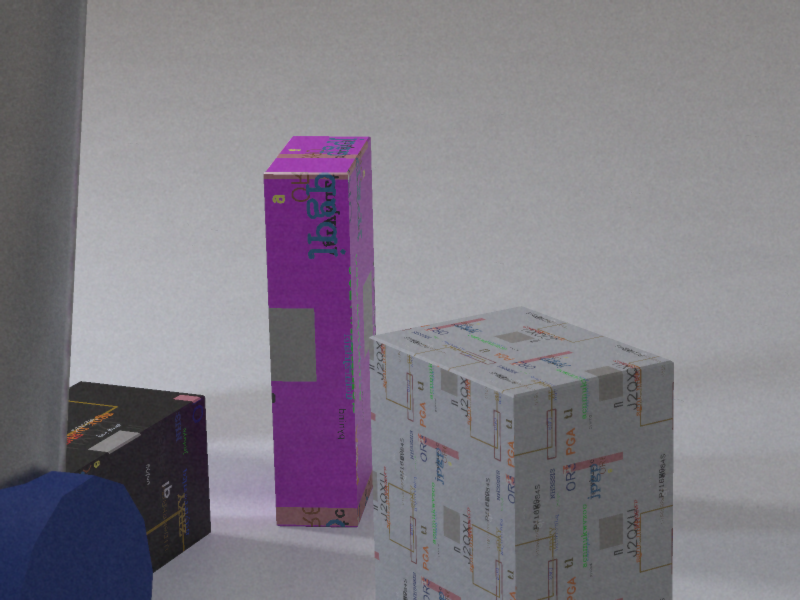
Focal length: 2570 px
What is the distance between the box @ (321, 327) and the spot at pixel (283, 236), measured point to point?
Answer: Taking depth into account, the box @ (321, 327) and the spot at pixel (283, 236) are 0.05m apart.
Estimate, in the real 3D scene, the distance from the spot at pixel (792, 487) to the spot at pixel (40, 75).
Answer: The Euclidean distance from the spot at pixel (792, 487) to the spot at pixel (40, 75) measures 0.61m.
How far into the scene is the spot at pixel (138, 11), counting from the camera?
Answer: The distance from the camera to the spot at pixel (138, 11) is 2.74m.
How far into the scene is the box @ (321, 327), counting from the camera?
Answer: Relative to the camera, the box @ (321, 327) sits at a depth of 1.18m.
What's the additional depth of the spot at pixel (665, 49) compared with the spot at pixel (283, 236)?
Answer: The front-to-back separation from the spot at pixel (283, 236) back to the spot at pixel (665, 49) is 1.27m.
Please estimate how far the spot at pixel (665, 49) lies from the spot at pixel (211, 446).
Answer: From the spot at pixel (665, 49) to the spot at pixel (211, 446) it is 1.21m.
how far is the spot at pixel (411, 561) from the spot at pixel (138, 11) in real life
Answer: From the spot at pixel (138, 11) to the spot at pixel (411, 561) it is 1.91m.
